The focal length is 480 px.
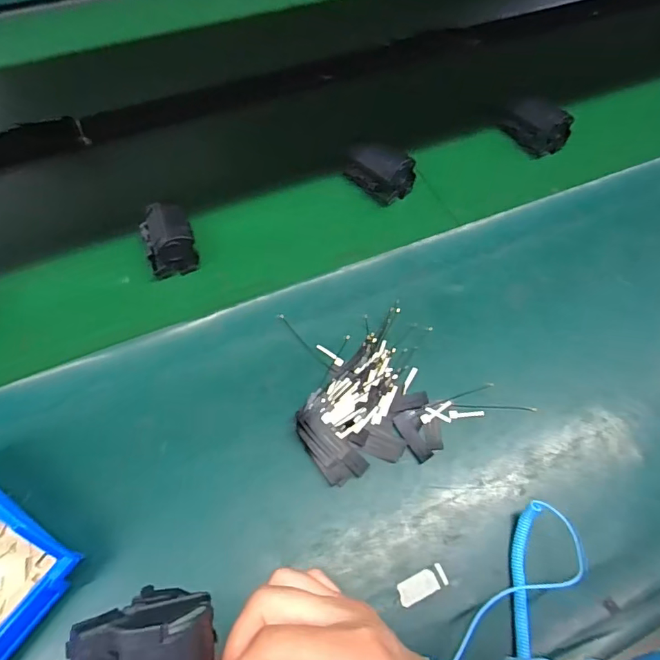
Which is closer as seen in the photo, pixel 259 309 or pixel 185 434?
pixel 185 434

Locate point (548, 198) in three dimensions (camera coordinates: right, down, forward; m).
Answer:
(0.229, -0.138, 0.499)

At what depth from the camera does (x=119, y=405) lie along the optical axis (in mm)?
385

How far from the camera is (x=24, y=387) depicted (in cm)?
38.8

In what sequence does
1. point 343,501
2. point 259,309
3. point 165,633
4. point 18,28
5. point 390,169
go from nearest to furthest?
1. point 165,633
2. point 343,501
3. point 259,309
4. point 390,169
5. point 18,28

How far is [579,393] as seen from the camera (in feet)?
1.339

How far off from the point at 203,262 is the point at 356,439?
232 millimetres

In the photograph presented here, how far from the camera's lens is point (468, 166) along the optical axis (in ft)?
1.797

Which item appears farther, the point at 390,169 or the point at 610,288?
the point at 390,169

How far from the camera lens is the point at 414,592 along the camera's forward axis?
33.3 centimetres

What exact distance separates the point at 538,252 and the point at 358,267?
178 mm

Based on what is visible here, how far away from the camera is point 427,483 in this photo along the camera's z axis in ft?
1.219

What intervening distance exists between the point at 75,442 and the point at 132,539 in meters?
0.088

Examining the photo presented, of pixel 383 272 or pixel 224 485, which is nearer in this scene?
pixel 224 485

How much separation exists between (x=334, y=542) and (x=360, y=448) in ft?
0.235

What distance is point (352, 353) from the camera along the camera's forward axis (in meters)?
0.424

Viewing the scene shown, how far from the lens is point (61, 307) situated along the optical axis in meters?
0.454

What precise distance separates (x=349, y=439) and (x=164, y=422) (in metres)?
0.150

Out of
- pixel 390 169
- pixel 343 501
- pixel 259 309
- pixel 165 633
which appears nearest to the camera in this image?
pixel 165 633

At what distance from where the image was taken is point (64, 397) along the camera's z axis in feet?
1.266

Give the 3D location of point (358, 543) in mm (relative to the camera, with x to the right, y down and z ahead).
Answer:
(20, 156, 347)

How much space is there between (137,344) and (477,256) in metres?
0.326

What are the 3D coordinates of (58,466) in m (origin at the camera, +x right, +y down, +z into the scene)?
(-0.209, 0.105, 0.367)
